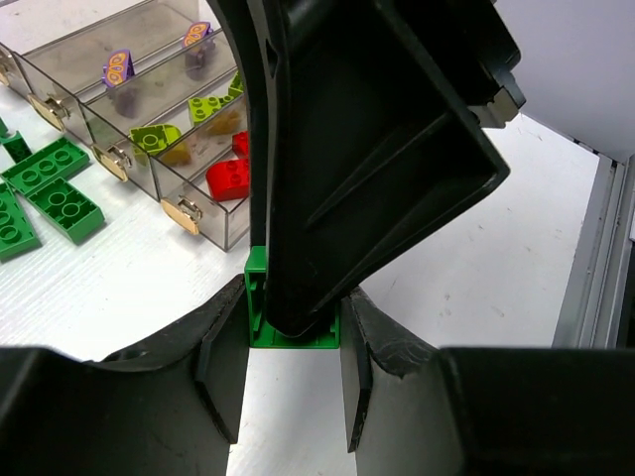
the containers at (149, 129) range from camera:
37.0 centimetres.
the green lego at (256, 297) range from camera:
13.2 centimetres.
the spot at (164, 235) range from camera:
34.3 centimetres.
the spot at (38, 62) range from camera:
37.5 centimetres.
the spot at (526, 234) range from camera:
42.8 centimetres.
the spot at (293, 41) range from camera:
8.6 centimetres.
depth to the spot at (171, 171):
29.7 centimetres.
